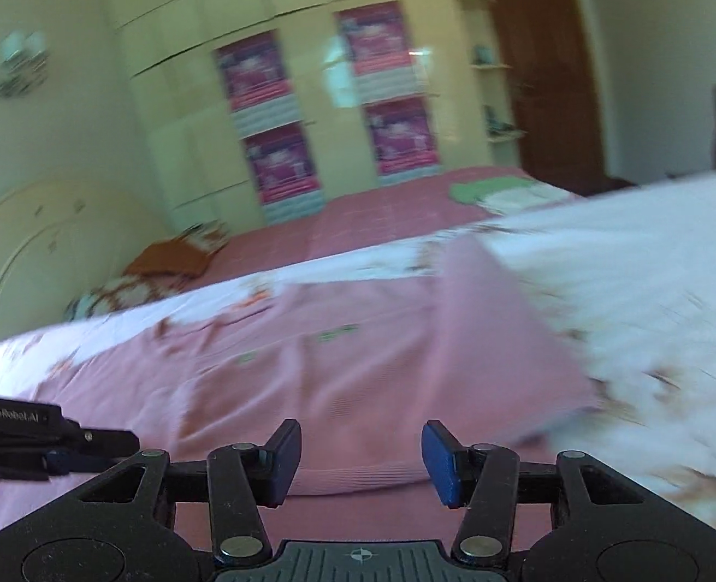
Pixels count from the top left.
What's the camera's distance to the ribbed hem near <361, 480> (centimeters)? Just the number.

18.3

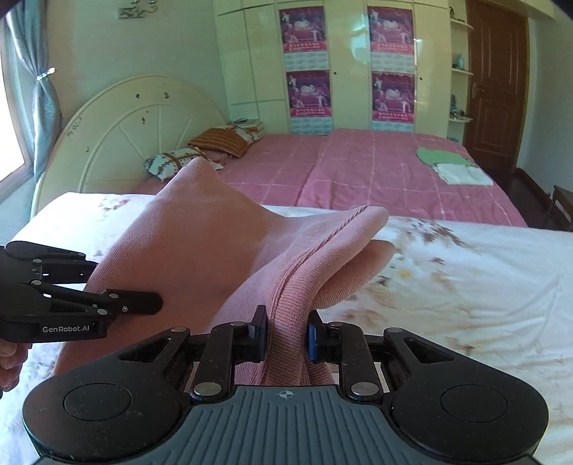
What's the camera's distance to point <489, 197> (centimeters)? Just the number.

96.0

